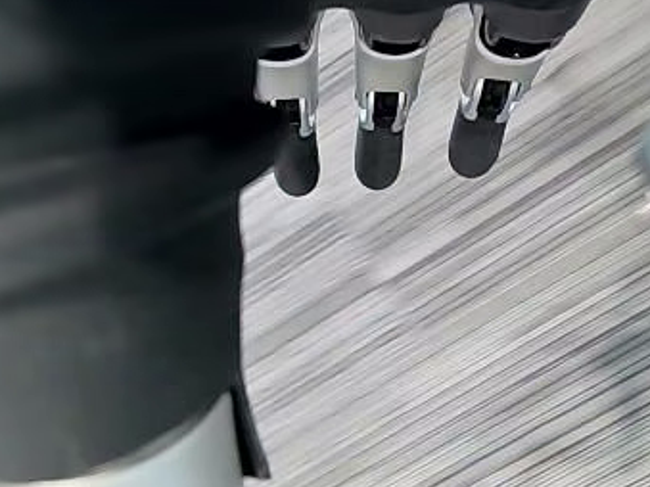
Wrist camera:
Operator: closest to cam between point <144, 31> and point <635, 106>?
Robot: point <144, 31>
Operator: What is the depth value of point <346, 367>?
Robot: 59.4 centimetres
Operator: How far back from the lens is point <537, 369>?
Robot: 55.4 centimetres
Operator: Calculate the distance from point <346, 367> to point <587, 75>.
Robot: 39.6 centimetres
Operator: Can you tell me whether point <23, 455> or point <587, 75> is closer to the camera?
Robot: point <23, 455>
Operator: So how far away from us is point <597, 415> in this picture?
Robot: 54.1 centimetres
